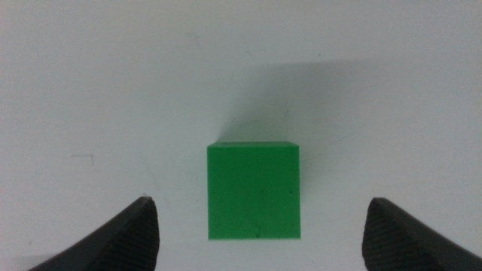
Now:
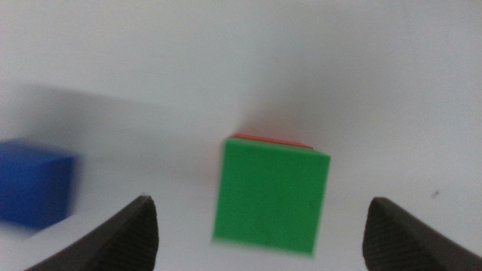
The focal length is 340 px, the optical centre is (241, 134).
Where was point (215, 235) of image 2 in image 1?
moved
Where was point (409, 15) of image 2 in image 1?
[142, 147]
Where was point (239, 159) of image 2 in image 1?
moved
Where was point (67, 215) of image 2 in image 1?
out of view
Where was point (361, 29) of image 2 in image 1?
[95, 176]
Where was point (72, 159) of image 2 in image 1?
out of view
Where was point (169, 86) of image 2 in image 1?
out of view
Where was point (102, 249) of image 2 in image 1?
on the gripper
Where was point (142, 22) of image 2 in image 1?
out of view
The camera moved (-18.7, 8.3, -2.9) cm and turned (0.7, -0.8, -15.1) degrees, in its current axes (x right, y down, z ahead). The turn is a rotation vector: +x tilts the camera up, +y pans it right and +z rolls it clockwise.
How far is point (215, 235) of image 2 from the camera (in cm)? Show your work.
Match in image 1: it moved, so can't triangulate
Estimated depth ≈ 16.9 cm
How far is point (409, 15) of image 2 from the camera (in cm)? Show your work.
Match in image 1: (142, 147)
Lens distortion: small
With the camera's turn undone = (142, 147) rotated by (-0.7, 0.8, 15.1) degrees = (147, 126)
Shift in x = 147 - 409 = -262 px
Pixels from centre = 147 - 241 = -94 px
Depth = (focal length × move right - pixels from centre × move ahead) / shift = (340 × (-18.7) - (-94) × (-2.9)) / (-262) = (-6358 - 272.6) / (-262) = -6630.6 / (-262) = 25.3 cm
